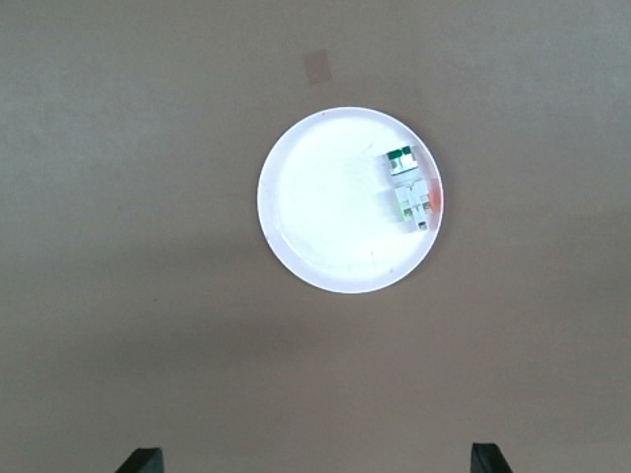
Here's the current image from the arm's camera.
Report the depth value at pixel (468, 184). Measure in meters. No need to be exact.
0.51 m
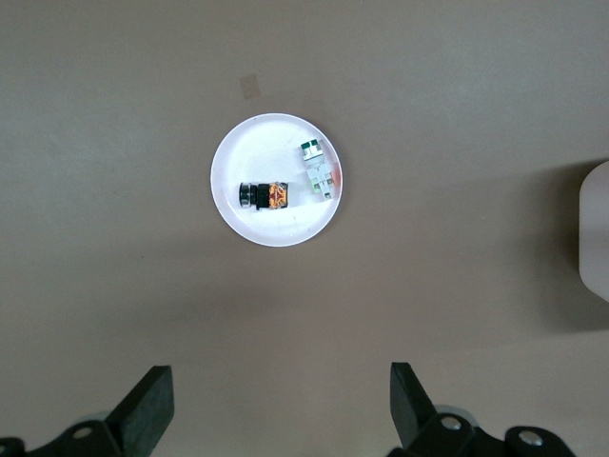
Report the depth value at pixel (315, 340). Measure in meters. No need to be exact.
0.58 m
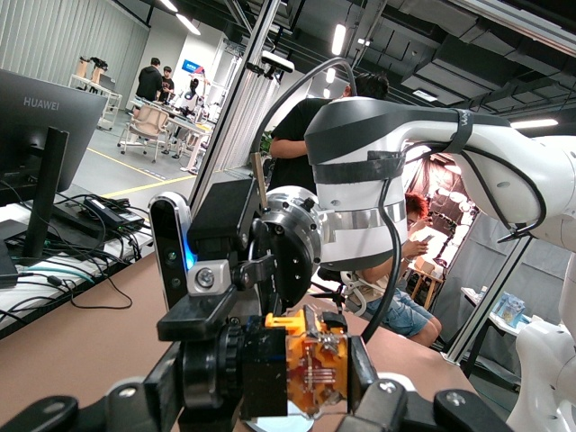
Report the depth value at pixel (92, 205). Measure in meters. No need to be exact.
1.12 m
